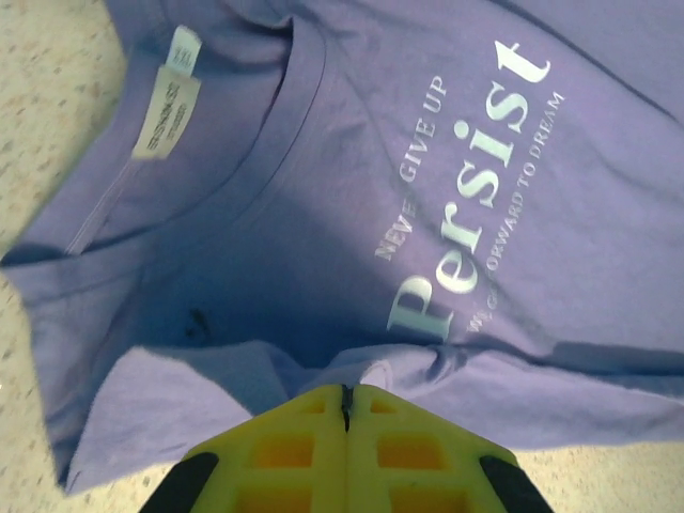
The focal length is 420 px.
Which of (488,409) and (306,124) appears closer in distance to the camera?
(306,124)

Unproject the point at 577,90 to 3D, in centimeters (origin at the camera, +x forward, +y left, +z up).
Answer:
(27.8, -15.9, 11.2)

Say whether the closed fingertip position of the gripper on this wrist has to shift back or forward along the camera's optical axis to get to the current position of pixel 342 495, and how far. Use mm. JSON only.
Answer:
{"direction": "back", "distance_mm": 39}

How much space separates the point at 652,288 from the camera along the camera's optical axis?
352mm

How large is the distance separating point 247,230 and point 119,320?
76 mm

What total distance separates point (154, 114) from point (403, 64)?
133 millimetres

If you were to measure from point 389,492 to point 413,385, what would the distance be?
8.55 inches

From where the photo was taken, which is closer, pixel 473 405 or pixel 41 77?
pixel 41 77

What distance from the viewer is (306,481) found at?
0.06 m

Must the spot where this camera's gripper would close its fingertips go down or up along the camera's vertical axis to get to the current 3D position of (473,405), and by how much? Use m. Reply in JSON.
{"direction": "down", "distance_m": 0.074}

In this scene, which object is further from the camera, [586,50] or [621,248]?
[621,248]

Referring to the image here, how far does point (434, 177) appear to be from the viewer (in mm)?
251

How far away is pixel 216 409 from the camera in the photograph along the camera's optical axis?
198mm

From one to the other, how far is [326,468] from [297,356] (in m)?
0.19

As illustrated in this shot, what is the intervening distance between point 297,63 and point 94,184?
11.2 cm

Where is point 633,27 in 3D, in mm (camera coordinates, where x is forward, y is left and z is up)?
(284, -201, 158)

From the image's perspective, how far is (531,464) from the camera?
339 mm

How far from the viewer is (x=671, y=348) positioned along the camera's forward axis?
14.98 inches

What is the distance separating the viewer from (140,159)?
191 mm

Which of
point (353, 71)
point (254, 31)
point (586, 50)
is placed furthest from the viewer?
point (586, 50)

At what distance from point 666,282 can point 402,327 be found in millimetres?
262

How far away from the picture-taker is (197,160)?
201mm

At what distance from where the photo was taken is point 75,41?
17.3cm

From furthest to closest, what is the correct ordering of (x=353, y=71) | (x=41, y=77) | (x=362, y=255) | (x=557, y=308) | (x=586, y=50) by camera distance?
(x=557, y=308) → (x=586, y=50) → (x=362, y=255) → (x=353, y=71) → (x=41, y=77)

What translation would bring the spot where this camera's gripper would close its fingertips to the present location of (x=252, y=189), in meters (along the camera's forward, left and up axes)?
(0.120, 0.047, 0.068)

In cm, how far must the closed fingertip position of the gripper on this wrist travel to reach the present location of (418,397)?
19.9

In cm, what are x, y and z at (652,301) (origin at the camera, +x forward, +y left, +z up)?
(35.5, -26.8, -4.0)
